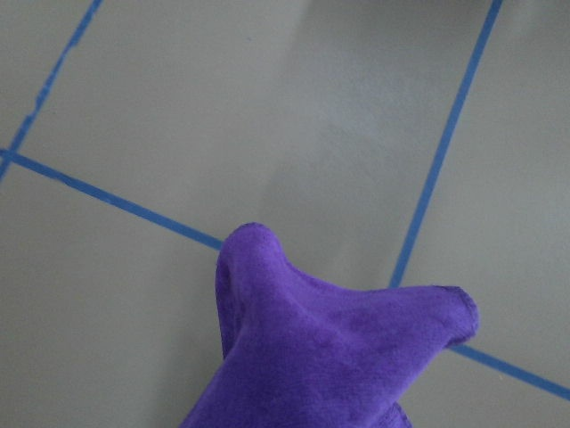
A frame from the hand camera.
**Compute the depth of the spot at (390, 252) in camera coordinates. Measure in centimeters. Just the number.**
40.4

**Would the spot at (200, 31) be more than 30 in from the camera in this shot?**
no

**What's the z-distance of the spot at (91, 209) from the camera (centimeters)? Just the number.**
40.6

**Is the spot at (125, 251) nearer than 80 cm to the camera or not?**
yes

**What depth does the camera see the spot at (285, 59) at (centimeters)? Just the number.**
43.9

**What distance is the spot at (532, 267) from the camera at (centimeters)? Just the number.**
40.3

